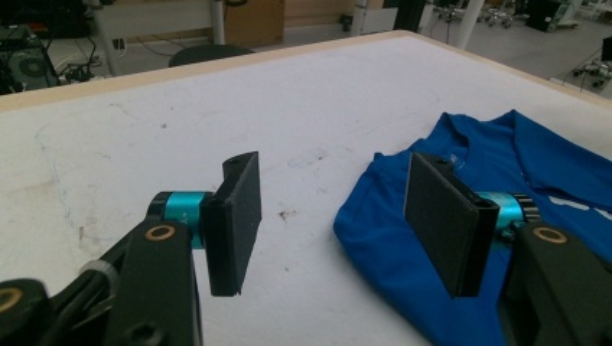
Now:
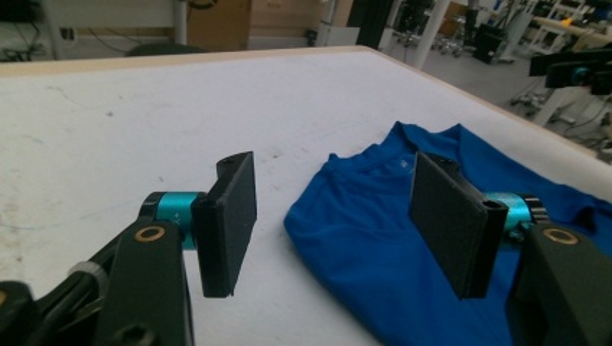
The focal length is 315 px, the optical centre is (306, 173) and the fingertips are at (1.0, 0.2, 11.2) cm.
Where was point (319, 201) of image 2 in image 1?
[367, 204]
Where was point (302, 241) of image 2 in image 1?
[352, 246]
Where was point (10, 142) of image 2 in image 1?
[84, 159]
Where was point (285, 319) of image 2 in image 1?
[339, 324]
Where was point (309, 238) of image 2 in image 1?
[359, 243]
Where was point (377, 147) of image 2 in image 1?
[423, 142]
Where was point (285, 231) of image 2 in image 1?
[334, 235]
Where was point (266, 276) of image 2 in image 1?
[318, 280]
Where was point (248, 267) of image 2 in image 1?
[300, 272]
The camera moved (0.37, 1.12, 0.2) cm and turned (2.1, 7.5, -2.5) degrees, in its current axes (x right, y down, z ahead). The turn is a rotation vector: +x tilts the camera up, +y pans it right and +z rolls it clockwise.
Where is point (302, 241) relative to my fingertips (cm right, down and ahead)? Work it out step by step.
Match in image 1: (352, 246)
Lens distortion: small
With the camera's turn undone = (352, 246) rotated by (-2.1, -7.5, 2.5) degrees = (307, 259)
Shift in y = 259 − 241 = 18 px
Pixels from centre = 259 − 173 = 86 px
Depth = (focal length × move down − pixels from centre × move ahead) ÷ shift = (315 × 1.12 − 86 × 0.2) ÷ 18 = (352.8 − 17.2) ÷ 18 = 335.6 ÷ 18 = 18.6 cm
Right of the camera = (x − centre x) × depth ÷ focal length = (302 − 306) × 18.6 ÷ 315 = -0.2 cm
Down from the camera = (y − centre y) × depth ÷ focal length = (241 − 173) × 18.6 ÷ 315 = 4.0 cm
From the fingertips = (right, down, depth) − fingertips = (-0.2, 4.0, 18.6) − (1.0, 0.2, 11.2) = (-1.2, 3.8, 7.4) cm
Between the fingers? no
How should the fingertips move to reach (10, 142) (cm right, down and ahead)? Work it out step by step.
Match in image 1: (84, 159)
Lens distortion: small
With the camera's turn undone = (84, 159) rotated by (-2.1, -7.5, 2.5) degrees = (17, 158)
Shift in y = 158 − 142 = 16 px
Pixels from centre = 158 − 173 = -15 px
Depth = (focal length × move down − pixels from centre × move ahead) ÷ shift = (315 × 1.12 − (-15) × 0.2) ÷ 16 = (352.8 − (-3)) ÷ 16 = 355.8 ÷ 16 = 22.2 cm
Right of the camera ≈ -21.1 cm
Down from the camera ≈ -2.2 cm
From the fingertips = (right, down, depth) − fingertips = (-21.1, -2.2, 22.2) − (1.0, 0.2, 11.2) = (-22.1, -2.4, 11.0) cm
Between the fingers? no
